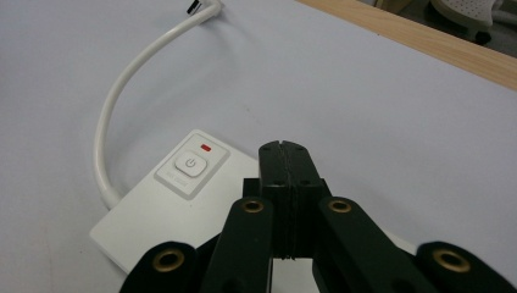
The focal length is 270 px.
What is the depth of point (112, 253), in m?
0.13
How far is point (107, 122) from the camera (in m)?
0.18
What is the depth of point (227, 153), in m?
0.16
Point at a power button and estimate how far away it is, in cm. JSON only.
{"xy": [190, 164], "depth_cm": 15.3}
